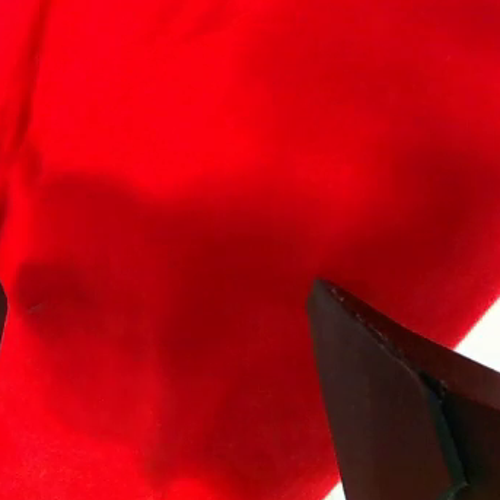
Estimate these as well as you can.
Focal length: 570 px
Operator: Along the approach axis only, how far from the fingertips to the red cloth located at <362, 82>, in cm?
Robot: I'd say 2.4 centimeters.
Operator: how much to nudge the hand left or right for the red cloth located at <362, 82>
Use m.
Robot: Roughly 0.047 meters right for the red cloth located at <362, 82>.
